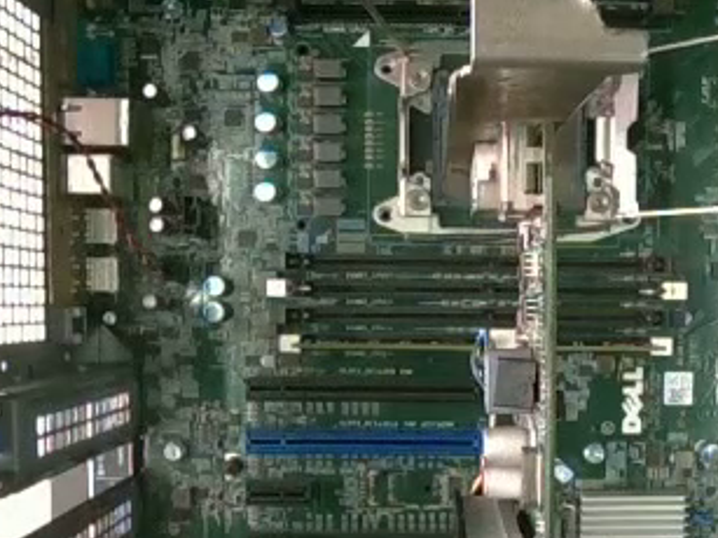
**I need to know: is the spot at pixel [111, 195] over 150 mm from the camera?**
yes

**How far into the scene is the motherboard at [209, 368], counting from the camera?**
365 mm

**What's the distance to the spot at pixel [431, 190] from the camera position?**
357 mm

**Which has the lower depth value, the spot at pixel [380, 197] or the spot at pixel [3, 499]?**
the spot at pixel [3, 499]

